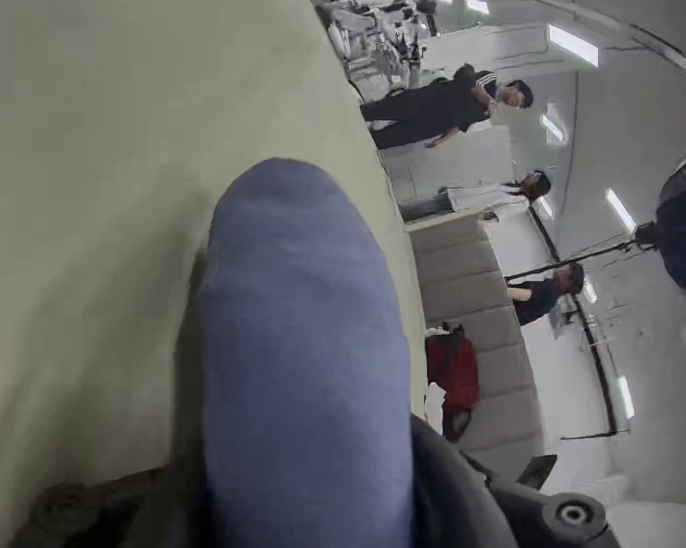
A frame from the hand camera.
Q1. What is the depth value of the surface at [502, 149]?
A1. about 287.5 centimetres

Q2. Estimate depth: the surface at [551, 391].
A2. about 499.8 centimetres

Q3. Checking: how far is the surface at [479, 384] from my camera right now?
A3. about 90.6 centimetres

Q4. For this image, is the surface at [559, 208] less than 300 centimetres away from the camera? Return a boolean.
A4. false

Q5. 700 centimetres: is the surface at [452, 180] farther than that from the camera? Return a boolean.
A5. false

